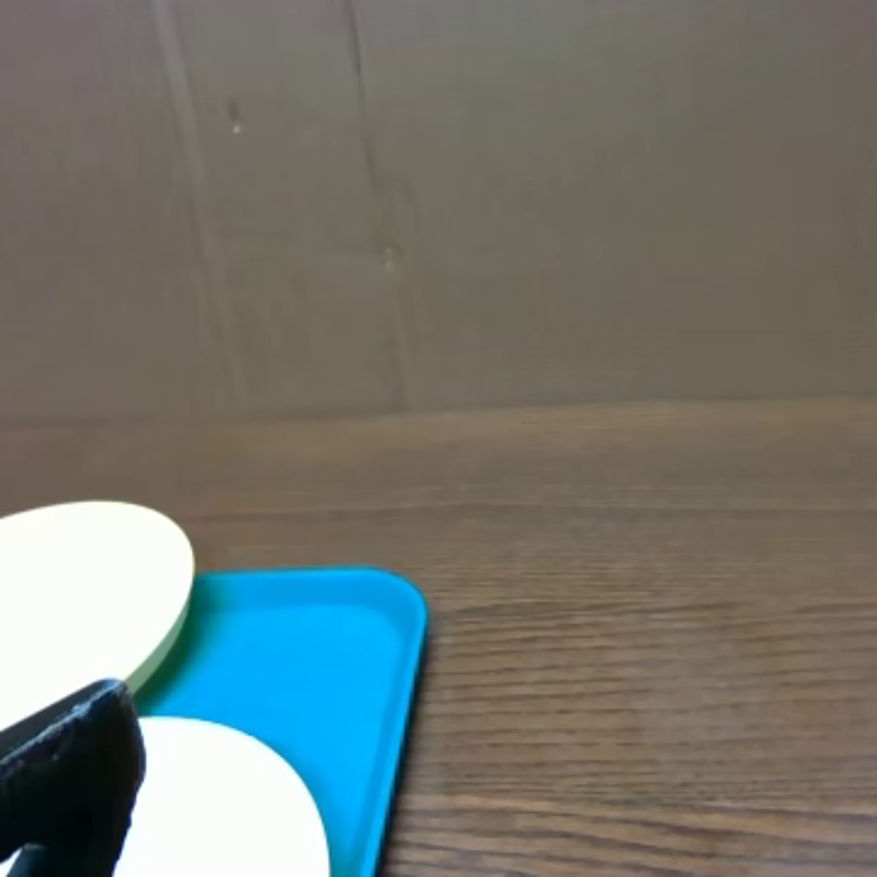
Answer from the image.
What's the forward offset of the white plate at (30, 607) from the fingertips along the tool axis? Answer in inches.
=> 10.5 inches.
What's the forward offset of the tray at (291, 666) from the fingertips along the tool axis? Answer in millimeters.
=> 223 millimeters.
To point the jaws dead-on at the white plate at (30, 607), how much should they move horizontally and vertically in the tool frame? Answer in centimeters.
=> 25.8 centimeters to the left; 18.4 centimeters down.
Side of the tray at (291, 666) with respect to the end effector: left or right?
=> Left.
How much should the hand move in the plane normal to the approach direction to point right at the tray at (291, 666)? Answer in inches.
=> 4.2 inches to the left; 7.3 inches down.
